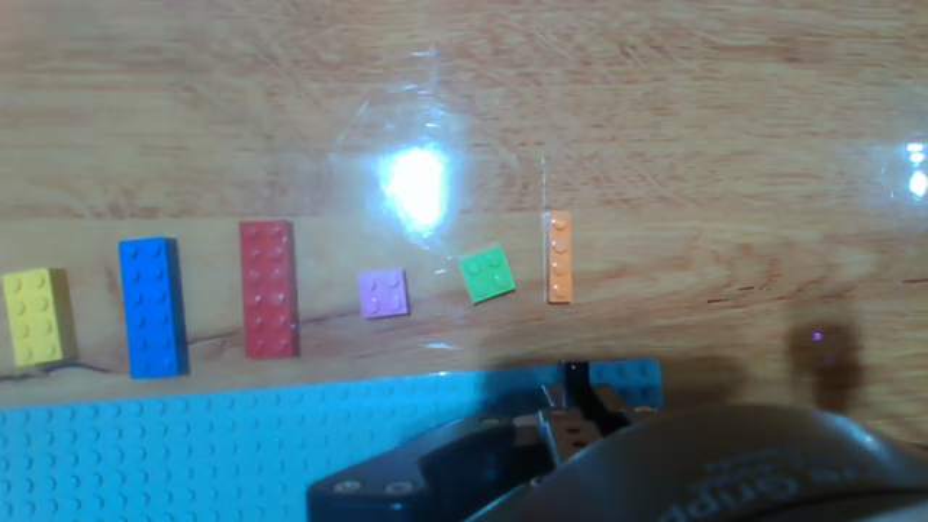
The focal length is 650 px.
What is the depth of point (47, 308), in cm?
22.6
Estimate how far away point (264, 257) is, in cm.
22.9
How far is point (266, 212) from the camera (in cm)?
23.8
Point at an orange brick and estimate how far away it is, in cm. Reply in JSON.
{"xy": [558, 276], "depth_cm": 23.5}
